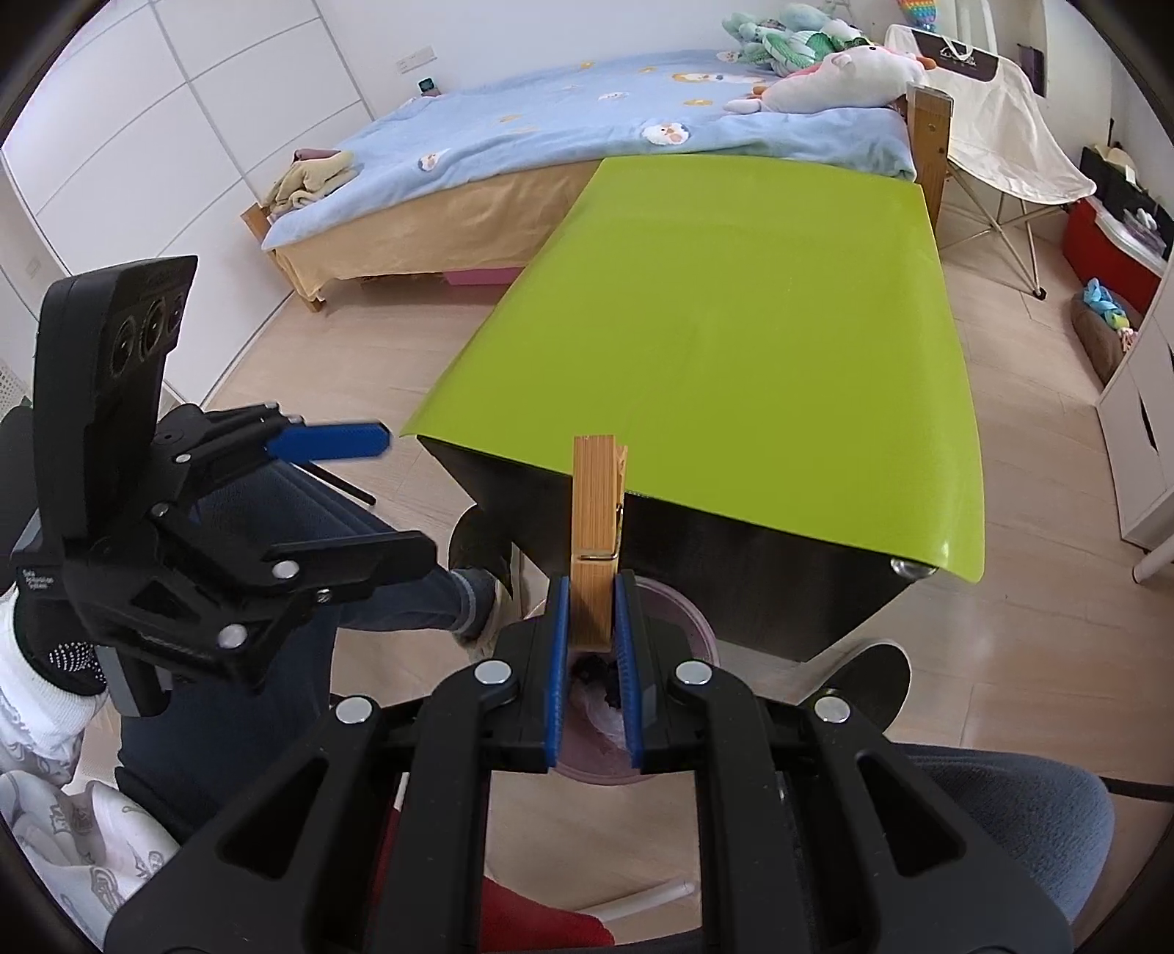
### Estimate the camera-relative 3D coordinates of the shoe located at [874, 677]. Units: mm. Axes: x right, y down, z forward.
(362, 254, 443)

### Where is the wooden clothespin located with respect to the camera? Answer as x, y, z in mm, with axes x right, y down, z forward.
(3, 0, 124)

